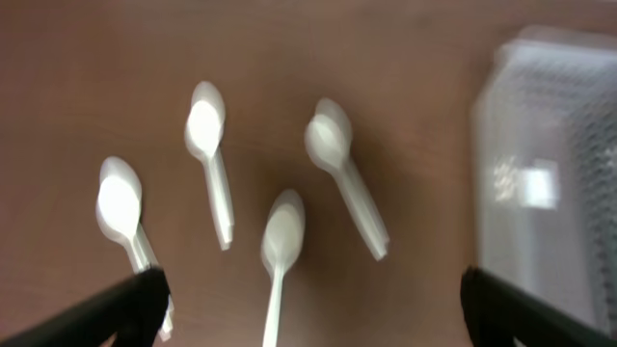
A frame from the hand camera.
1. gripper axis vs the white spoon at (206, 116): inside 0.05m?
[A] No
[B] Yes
[A] No
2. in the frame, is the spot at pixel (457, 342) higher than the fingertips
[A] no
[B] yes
[A] no
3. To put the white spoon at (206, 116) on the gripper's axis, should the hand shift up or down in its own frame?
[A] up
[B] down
[B] down
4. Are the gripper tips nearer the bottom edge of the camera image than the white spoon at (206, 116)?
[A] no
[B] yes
[B] yes
